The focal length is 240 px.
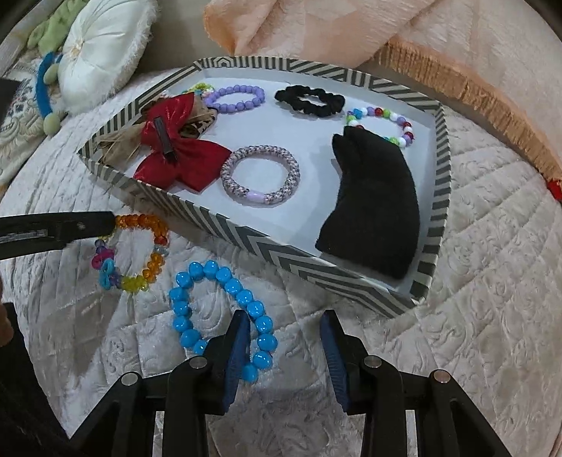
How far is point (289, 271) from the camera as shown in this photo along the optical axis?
12.7 centimetres

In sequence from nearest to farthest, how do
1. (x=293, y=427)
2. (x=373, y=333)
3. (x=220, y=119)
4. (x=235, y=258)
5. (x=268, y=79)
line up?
(x=293, y=427)
(x=373, y=333)
(x=235, y=258)
(x=220, y=119)
(x=268, y=79)

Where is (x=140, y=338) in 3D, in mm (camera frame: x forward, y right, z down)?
(113, -85, 63)

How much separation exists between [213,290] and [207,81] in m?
0.310

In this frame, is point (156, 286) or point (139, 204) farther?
point (139, 204)

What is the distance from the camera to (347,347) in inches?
3.21

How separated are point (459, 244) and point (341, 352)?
0.128m

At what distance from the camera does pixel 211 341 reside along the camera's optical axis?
0.088 metres

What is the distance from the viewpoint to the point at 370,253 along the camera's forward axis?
0.363 feet

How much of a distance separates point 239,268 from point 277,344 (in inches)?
1.93

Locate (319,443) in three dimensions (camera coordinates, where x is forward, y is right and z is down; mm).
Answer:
(80, 20, 106)

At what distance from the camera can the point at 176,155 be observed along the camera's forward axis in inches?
6.53

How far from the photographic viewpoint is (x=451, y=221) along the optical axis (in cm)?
14.7

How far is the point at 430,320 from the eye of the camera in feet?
0.365

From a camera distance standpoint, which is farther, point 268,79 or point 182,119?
point 268,79

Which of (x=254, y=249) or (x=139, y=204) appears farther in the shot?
(x=139, y=204)

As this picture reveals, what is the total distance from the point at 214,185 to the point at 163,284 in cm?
7.9

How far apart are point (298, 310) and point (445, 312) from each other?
9.3cm

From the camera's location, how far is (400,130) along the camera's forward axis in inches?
7.98

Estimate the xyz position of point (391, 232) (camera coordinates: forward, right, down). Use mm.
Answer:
(110, 55, 1)

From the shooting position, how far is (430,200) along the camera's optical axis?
0.137 meters

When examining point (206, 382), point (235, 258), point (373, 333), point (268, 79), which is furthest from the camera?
point (268, 79)

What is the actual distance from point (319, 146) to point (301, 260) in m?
0.119
